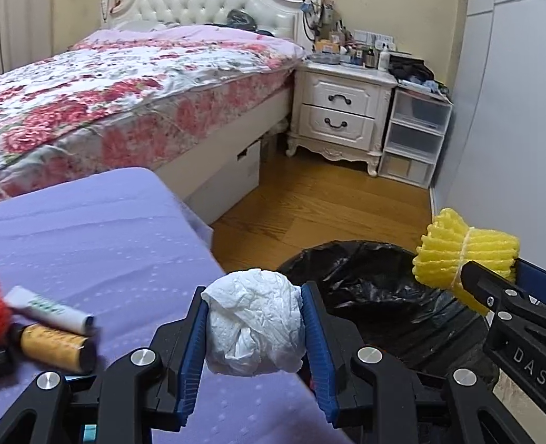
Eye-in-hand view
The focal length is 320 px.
What's the range from the camera to pixel (245, 312)? Round it.
Answer:
10 centimeters
Please report the distance between the lens and pixel (174, 39). Round it.
Answer:
160 centimeters
please estimate depth for pixel (132, 214)
Round it.
Answer:
30 centimeters
between pixel (246, 50) and pixel (145, 18) which is further from camera
Answer:
pixel (145, 18)
